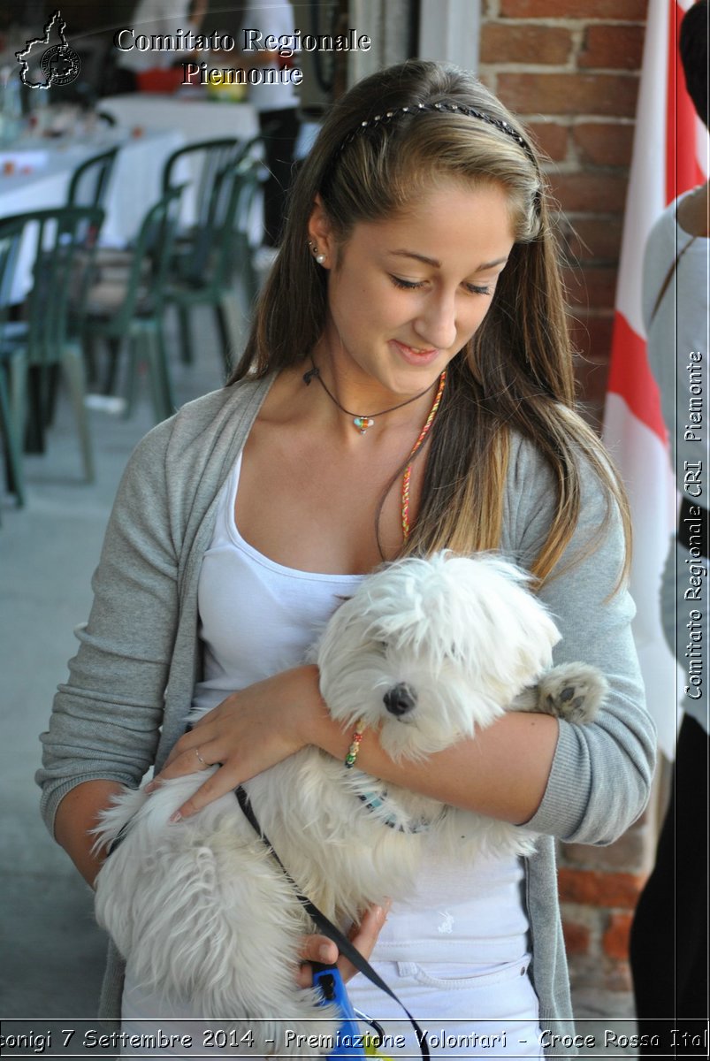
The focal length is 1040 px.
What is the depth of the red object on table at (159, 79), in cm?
732.8
